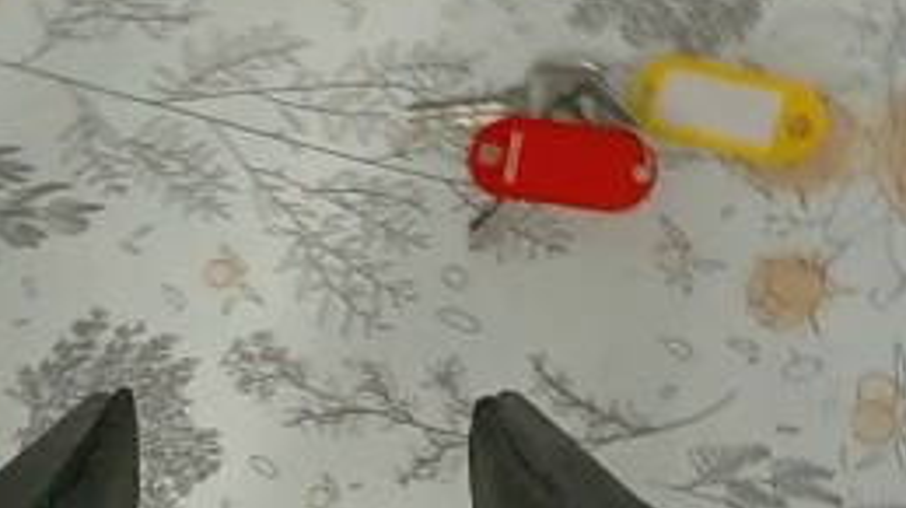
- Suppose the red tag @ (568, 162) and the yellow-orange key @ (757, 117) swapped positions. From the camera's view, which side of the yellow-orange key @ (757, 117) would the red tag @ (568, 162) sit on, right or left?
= right
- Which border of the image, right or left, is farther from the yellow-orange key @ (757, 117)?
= left
